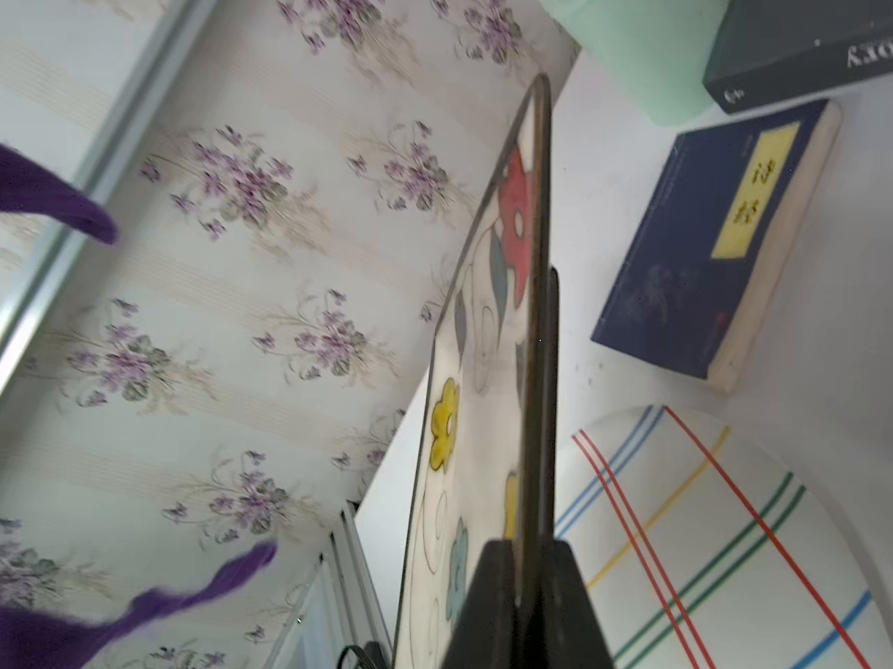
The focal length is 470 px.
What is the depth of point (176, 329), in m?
0.534
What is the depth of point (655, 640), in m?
0.260
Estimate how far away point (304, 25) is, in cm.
54.1
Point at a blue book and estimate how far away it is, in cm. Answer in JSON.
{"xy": [715, 235], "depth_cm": 33.1}
